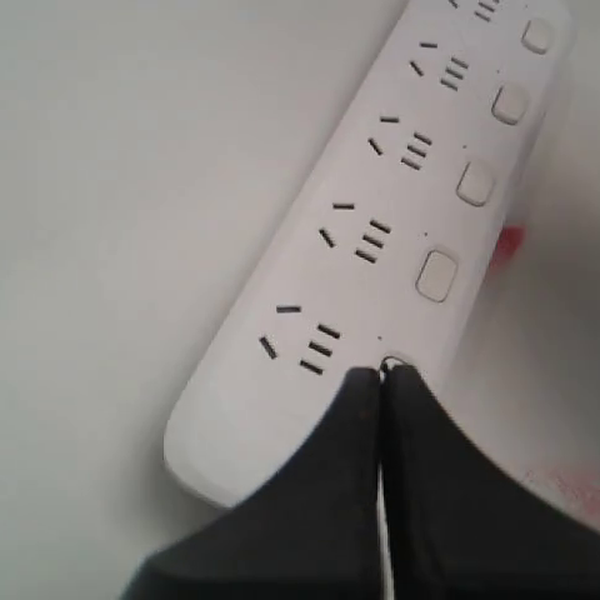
- Determine the left-right offset of the switches from the fingertips. A rough figure will do.
- 22 mm to the right
- Fingertips to the strip, what's the distance? A rough figure will do.
- about 105 mm
- How far forward is the switches, measured from the fingertips along where the gripper points? A rough figure will do.
- about 112 mm
